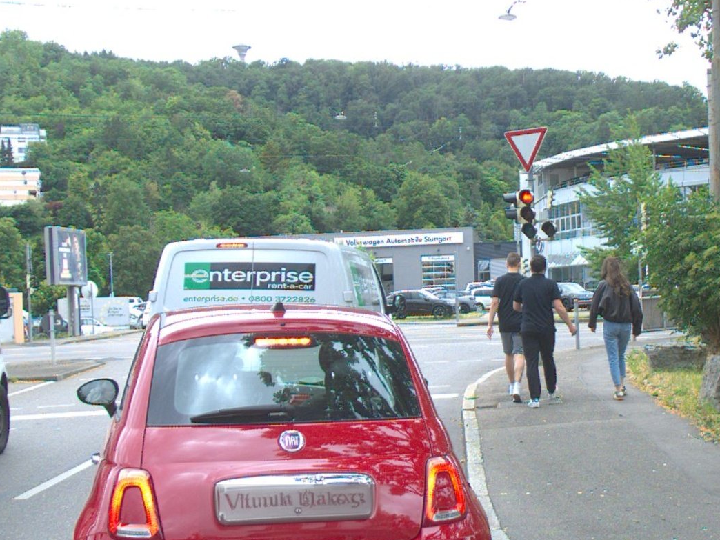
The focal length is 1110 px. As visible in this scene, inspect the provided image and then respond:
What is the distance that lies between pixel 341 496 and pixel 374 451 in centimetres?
23

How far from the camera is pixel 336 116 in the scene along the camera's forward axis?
49172 mm

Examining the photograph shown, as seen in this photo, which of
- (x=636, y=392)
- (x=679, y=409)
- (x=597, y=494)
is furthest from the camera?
(x=636, y=392)

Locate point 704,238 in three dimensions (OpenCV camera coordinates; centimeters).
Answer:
(557, -50, 1766)

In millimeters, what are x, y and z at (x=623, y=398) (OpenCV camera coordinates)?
(3121, 1454, 12983)

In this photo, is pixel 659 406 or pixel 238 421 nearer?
pixel 238 421

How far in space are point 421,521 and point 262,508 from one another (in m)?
0.58

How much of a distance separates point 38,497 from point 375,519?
5612 mm

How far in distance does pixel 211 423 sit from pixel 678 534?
3.54 metres

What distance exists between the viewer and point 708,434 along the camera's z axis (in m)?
9.90

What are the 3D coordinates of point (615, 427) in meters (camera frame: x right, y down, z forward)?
(2.52, 1.48, 10.81)

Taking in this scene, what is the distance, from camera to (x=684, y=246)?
18.0 meters

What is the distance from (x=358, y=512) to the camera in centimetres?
404

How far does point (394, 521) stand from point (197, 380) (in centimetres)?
102

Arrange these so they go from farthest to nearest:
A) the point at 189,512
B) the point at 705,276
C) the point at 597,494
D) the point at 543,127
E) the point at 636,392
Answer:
1. the point at 543,127
2. the point at 705,276
3. the point at 636,392
4. the point at 597,494
5. the point at 189,512

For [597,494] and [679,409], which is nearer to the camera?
[597,494]

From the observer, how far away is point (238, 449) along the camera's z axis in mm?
4125

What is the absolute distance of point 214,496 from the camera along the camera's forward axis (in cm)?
402

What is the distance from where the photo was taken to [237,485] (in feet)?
13.3

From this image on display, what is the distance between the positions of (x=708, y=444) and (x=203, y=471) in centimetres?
664

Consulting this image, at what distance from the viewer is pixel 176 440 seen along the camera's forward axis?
418cm

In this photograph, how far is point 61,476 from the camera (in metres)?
9.97

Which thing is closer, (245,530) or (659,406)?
(245,530)
